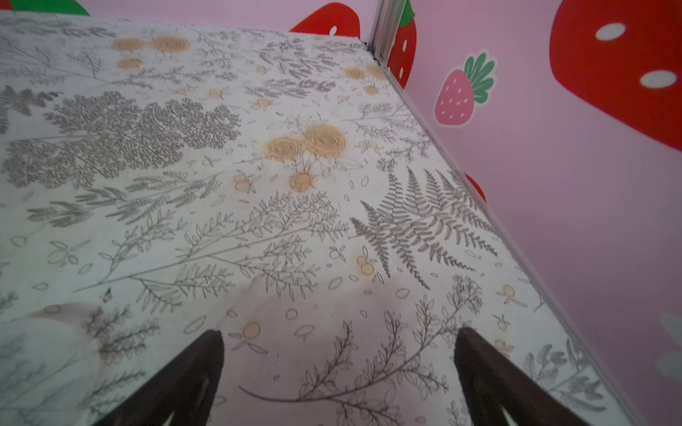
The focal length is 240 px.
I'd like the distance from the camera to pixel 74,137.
18.2 centimeters
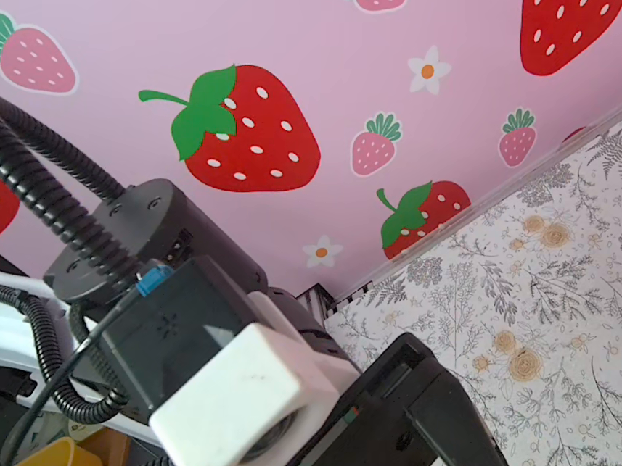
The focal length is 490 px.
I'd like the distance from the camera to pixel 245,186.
72.5 centimeters
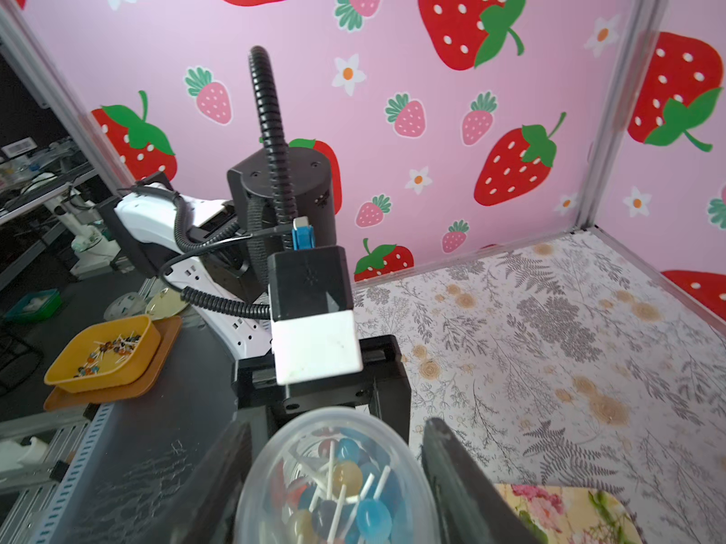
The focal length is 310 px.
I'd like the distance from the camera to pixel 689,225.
61.9 centimeters
